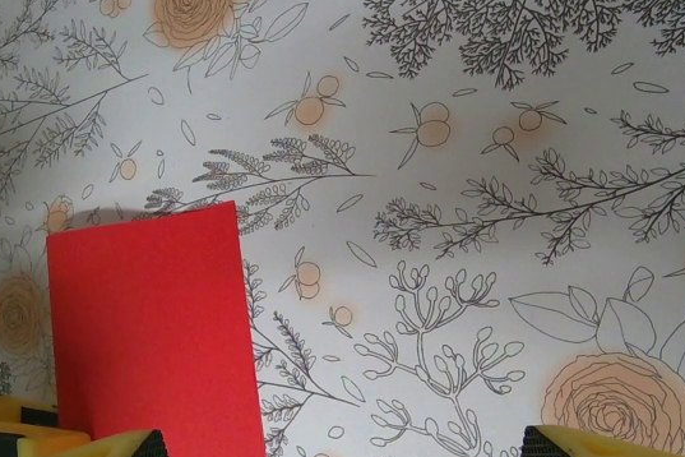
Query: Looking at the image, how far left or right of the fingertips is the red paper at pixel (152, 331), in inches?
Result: 3.1 inches to the left.
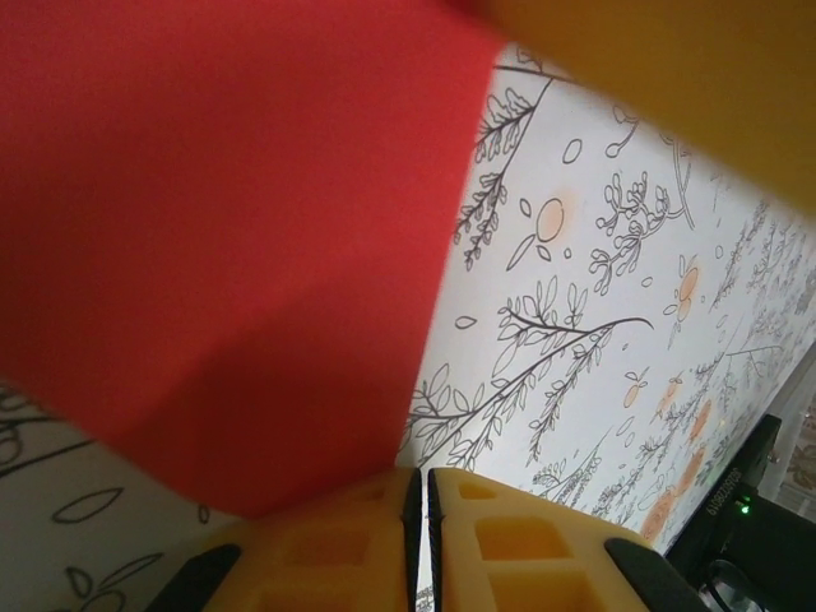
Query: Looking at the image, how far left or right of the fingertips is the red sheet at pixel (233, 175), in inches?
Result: 0.8 inches to the left.
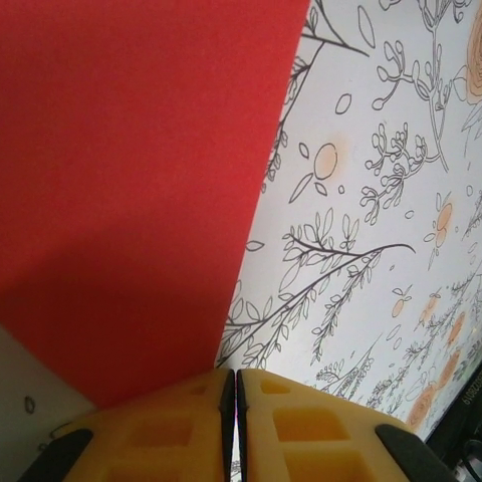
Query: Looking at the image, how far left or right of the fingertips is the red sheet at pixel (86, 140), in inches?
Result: 0.8 inches to the left.
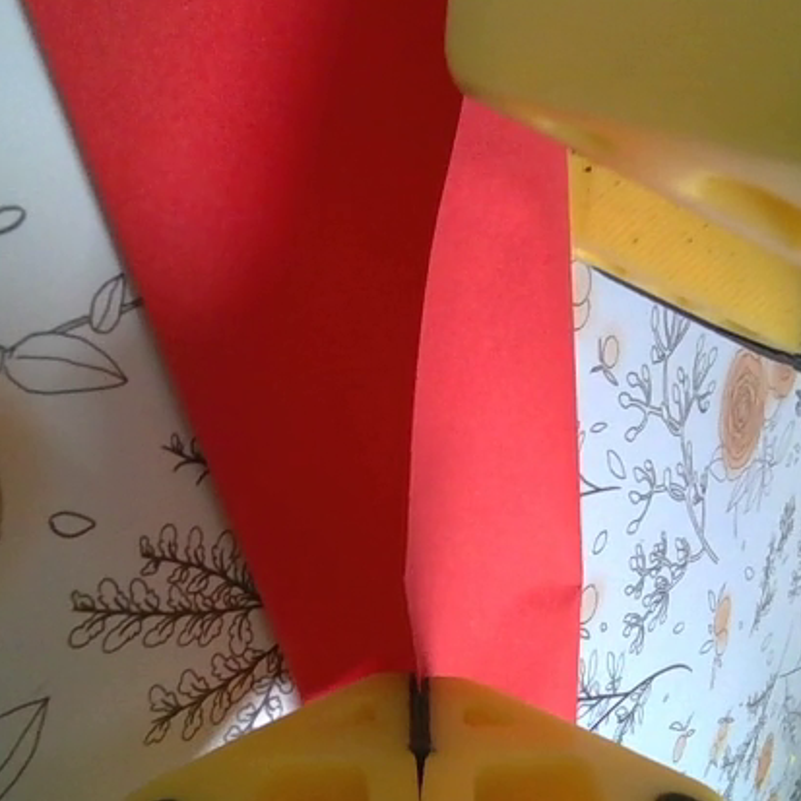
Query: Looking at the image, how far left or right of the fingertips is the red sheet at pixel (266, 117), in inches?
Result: 0.6 inches to the left.
